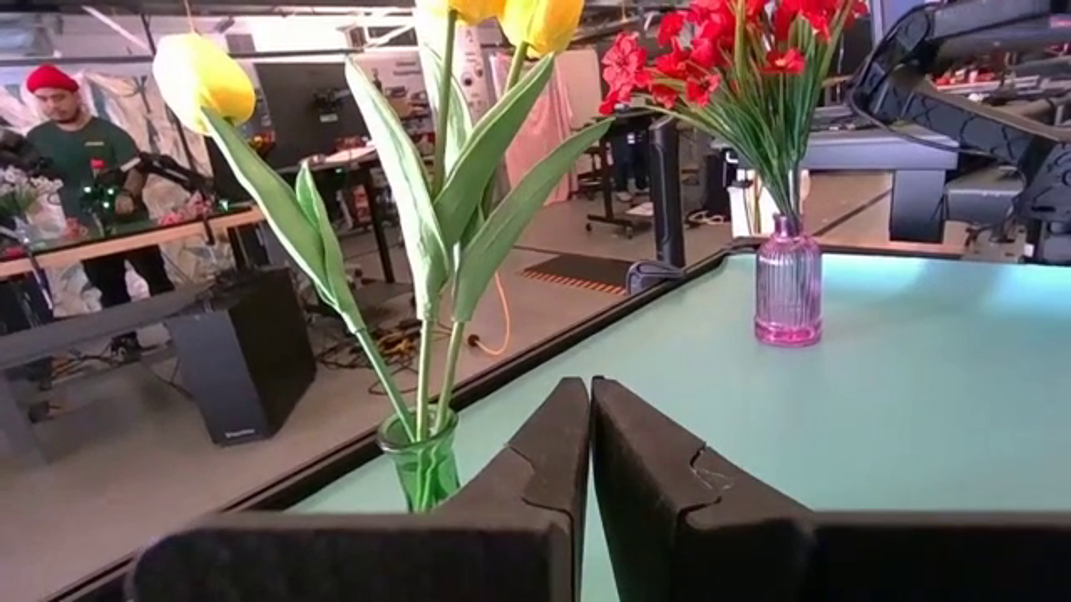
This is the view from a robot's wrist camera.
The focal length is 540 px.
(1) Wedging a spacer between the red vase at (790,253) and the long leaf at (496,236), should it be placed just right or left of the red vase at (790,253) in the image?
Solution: Left.
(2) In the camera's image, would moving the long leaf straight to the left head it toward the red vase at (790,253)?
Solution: No.
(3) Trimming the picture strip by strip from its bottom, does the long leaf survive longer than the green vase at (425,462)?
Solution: Yes.
